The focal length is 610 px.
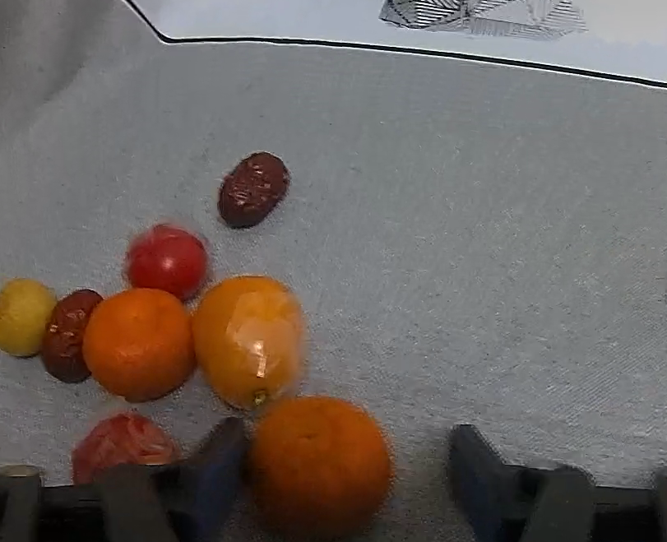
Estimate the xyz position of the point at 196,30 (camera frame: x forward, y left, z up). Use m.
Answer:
(0.373, 0.089, 0.156)

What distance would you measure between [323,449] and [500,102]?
21.3cm

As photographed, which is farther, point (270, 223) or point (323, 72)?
point (323, 72)

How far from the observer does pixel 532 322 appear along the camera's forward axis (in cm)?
20.1

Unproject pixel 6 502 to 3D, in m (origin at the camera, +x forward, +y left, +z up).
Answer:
(0.079, 0.050, -0.035)

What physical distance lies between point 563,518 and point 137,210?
0.226m

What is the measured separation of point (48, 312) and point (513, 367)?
0.532 ft

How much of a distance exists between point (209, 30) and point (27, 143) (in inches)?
5.54

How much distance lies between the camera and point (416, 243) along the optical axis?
23.2cm

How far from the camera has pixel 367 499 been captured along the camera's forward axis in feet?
0.462

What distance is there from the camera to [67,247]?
0.818 ft

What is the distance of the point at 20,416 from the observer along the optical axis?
19.3 centimetres

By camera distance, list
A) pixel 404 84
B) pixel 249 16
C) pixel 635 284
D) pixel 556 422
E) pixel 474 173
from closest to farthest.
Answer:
pixel 556 422 → pixel 635 284 → pixel 474 173 → pixel 404 84 → pixel 249 16

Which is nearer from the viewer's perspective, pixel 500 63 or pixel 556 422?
pixel 556 422

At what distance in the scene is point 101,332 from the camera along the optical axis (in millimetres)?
184

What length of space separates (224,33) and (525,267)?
25.5 centimetres

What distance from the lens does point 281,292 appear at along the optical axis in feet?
0.615

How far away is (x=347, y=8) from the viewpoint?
370 mm

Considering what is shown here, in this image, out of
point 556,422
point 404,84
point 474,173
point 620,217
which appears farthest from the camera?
point 404,84

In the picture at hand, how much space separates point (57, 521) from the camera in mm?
84

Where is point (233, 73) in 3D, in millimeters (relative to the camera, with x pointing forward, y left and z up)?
(333, 56, 112)

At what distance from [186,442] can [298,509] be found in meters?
0.059

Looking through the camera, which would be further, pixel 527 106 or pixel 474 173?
pixel 527 106
